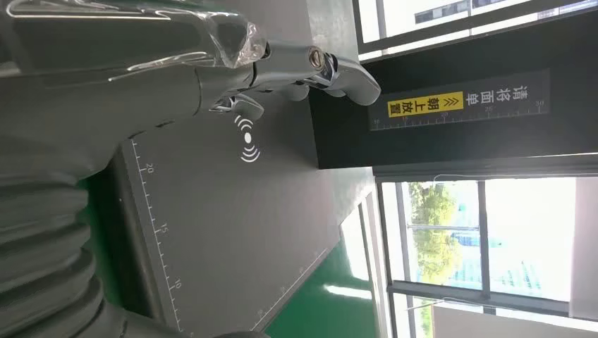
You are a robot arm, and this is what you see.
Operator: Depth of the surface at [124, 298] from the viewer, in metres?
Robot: approximately 0.241 m
